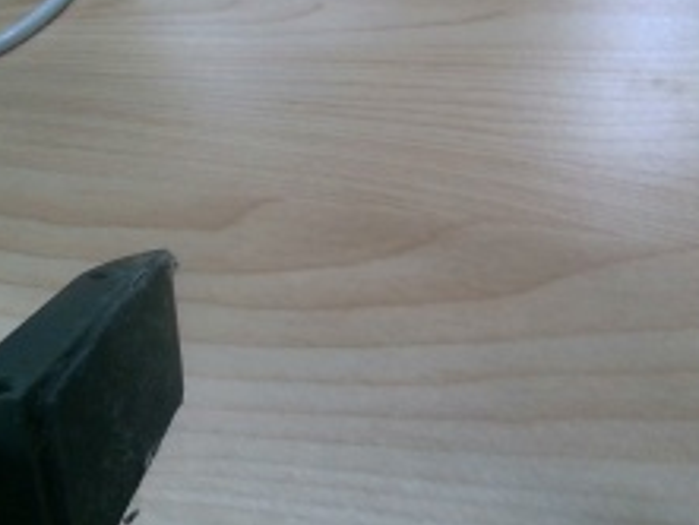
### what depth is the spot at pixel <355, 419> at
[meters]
roughly 0.145 m

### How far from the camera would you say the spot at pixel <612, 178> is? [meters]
roughly 0.176 m

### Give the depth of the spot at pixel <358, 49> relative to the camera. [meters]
roughly 0.228 m

